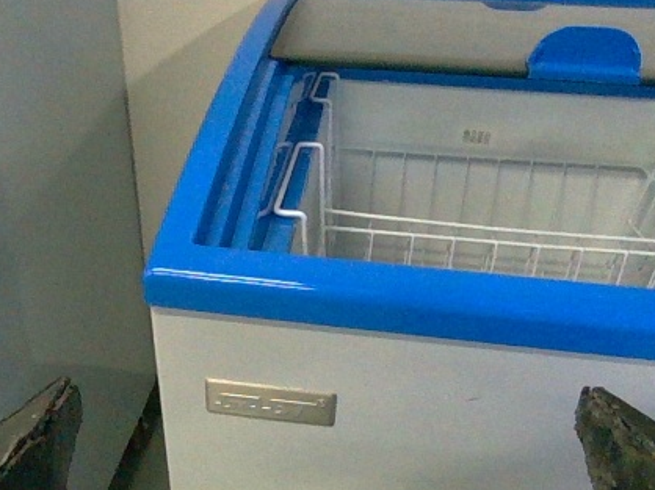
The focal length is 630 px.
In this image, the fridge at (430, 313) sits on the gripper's right.
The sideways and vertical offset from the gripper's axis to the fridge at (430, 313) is 63 mm right and 89 mm down.
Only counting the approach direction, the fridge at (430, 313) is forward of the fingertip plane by 161 mm.
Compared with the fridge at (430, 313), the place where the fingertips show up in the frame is lower.
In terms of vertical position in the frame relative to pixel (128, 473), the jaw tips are further up.
